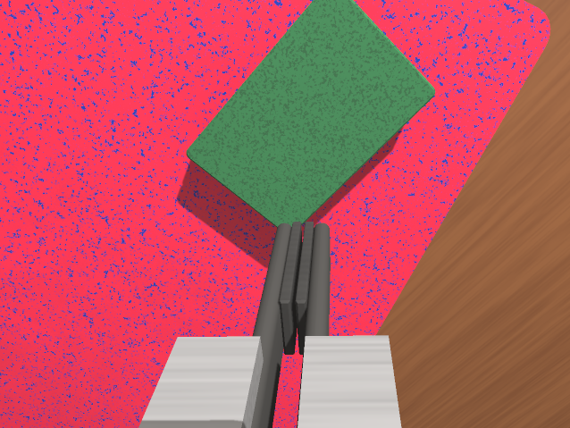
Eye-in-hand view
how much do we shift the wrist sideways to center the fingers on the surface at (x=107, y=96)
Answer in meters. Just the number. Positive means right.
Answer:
-0.115
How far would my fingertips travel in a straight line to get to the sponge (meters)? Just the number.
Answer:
0.110
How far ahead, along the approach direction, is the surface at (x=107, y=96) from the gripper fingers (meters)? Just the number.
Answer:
0.133
